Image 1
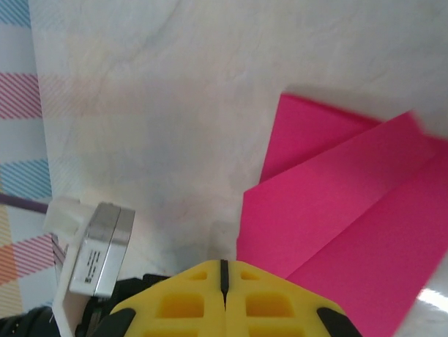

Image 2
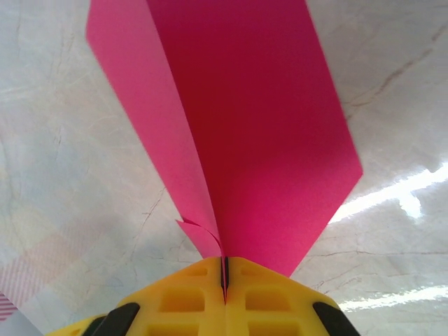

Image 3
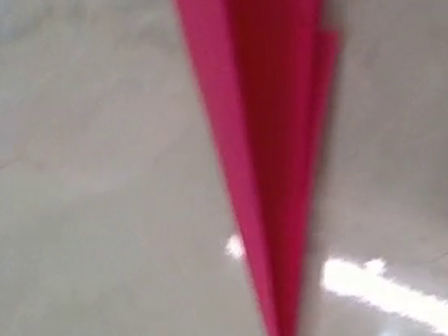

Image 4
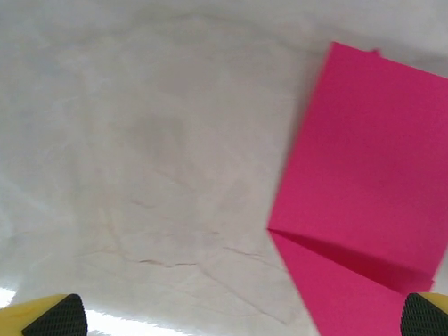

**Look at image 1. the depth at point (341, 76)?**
13 centimetres.

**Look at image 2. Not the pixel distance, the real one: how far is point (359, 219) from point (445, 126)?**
5 centimetres.

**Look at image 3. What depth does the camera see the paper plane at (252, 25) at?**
15 centimetres.

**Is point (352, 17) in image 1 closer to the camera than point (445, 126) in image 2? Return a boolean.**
False

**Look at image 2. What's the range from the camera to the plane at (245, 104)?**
11 centimetres.

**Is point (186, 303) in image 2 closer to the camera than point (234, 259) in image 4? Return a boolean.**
True

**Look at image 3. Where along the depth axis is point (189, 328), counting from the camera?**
18 centimetres.

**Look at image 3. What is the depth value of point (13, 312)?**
22 centimetres.

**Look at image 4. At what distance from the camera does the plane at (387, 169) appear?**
17 centimetres.

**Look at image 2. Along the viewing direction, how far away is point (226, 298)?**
6 centimetres.

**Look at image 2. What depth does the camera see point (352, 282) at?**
13 centimetres.

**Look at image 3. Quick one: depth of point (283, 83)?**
15 centimetres.

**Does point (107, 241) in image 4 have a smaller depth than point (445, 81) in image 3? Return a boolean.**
False

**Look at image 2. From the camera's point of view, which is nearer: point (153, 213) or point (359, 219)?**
Point (359, 219).

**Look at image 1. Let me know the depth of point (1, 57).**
51 centimetres.

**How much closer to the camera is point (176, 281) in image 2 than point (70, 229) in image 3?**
13 centimetres.

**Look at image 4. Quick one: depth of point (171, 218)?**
17 centimetres.

